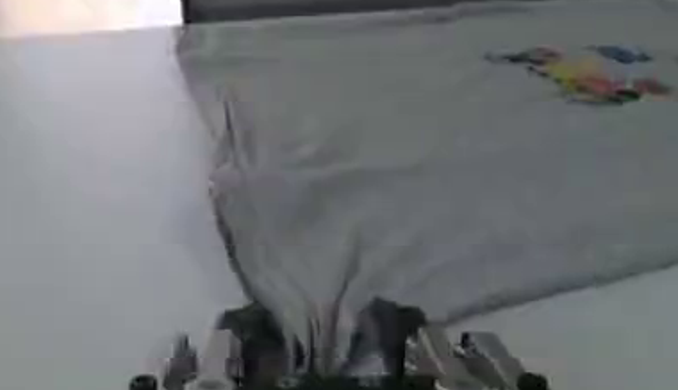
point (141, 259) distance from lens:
26 cm.
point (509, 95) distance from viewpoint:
44 cm.
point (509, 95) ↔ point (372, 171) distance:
17 cm.
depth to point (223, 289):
25 cm.
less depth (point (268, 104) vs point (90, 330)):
Point (90, 330).
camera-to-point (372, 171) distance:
33 cm.
